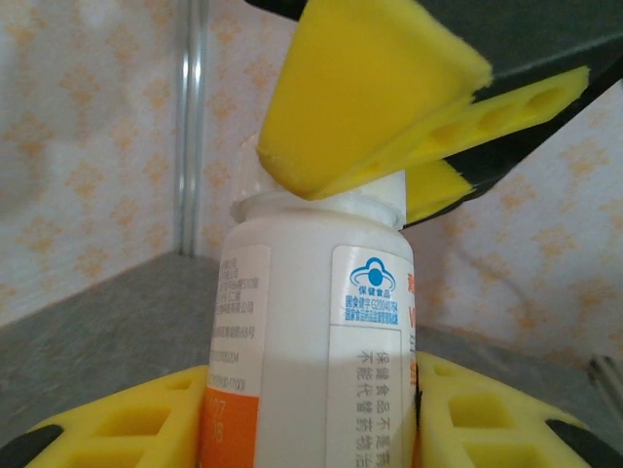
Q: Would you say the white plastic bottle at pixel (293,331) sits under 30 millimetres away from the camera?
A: no
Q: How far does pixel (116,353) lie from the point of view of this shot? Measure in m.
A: roughly 0.441 metres
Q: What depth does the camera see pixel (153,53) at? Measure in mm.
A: roughly 597 millimetres
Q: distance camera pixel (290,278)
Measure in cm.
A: roughly 6.5 centimetres
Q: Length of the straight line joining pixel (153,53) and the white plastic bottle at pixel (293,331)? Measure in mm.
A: roughly 658 millimetres
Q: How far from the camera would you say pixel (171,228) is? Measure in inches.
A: roughly 29.2 inches
